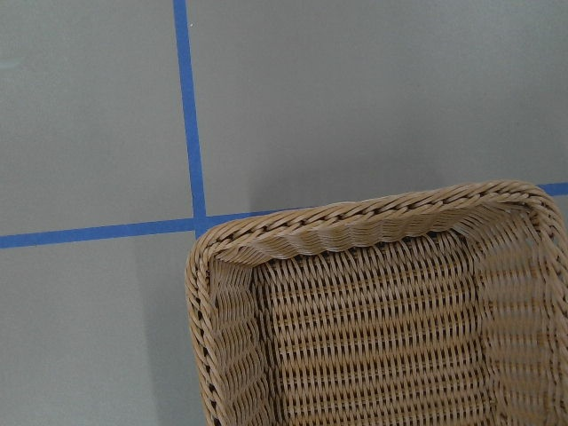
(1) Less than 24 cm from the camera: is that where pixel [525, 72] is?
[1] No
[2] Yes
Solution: 1
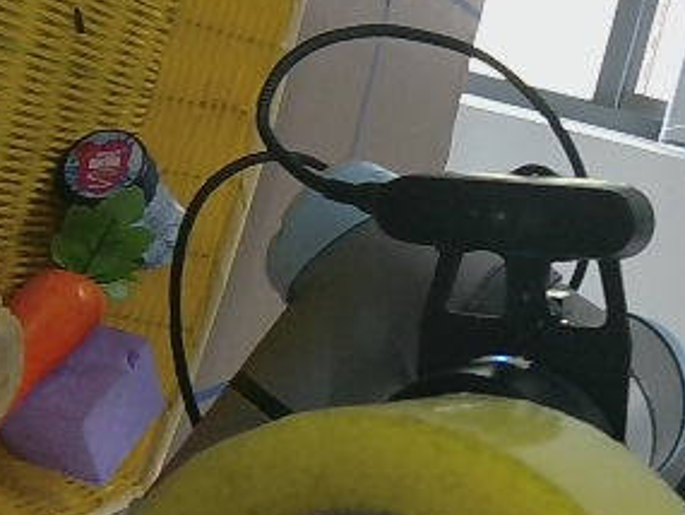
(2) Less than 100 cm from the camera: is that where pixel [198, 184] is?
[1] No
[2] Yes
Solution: 2
